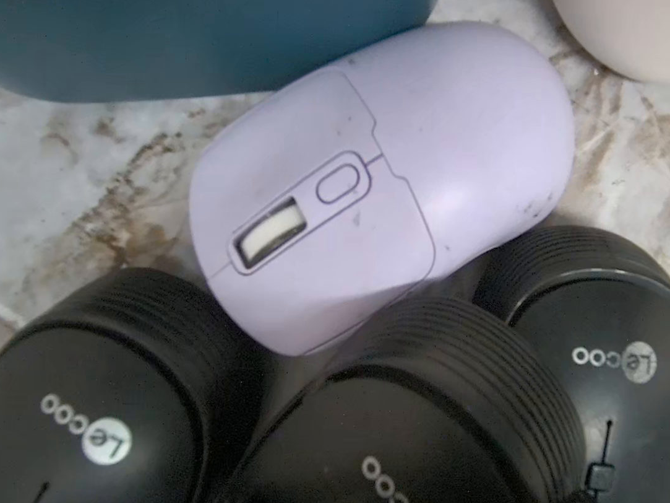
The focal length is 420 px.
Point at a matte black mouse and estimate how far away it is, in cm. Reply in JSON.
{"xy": [103, 425], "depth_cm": 8.8}
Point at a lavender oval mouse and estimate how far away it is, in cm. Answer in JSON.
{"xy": [400, 161], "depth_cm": 9.0}
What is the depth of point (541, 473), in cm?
7.4
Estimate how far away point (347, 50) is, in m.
0.103
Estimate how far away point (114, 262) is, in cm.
12.0
